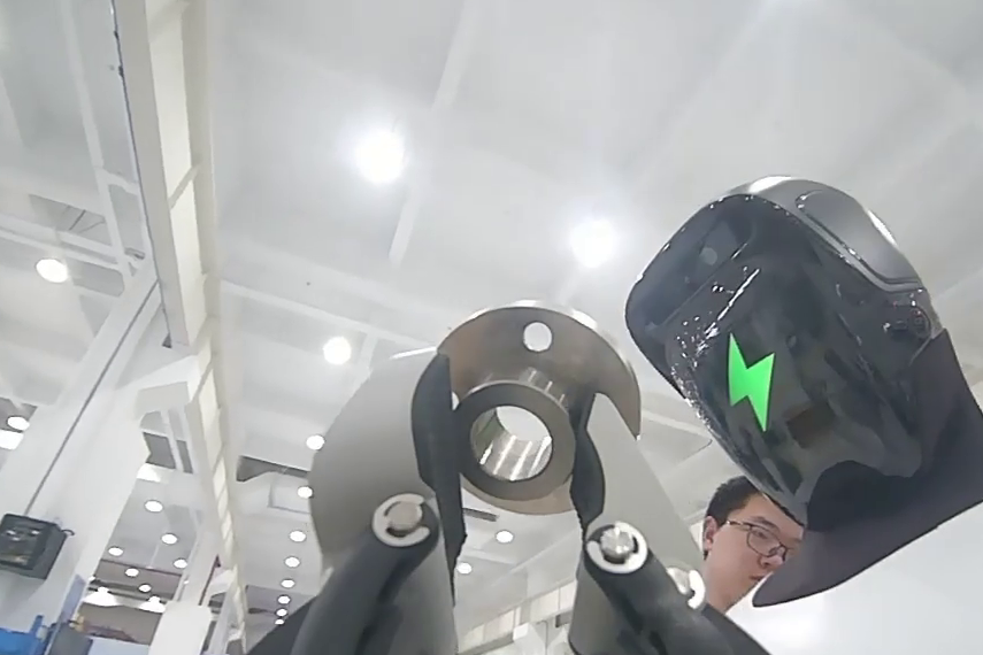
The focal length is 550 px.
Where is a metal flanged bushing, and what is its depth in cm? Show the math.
Position in the image: (535, 359)
Edge pixels: (526, 302), (566, 511)
Apparent span = sqrt((566 - 526)^2 + (511 - 302)^2) = 213 px
Real span: about 5.5 cm
Depth = focal length * real span / apparent span = 550 * 5.5 / 213 = 14.2 cm
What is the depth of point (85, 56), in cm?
425.5
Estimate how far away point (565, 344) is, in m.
0.134
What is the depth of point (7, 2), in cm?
393.3
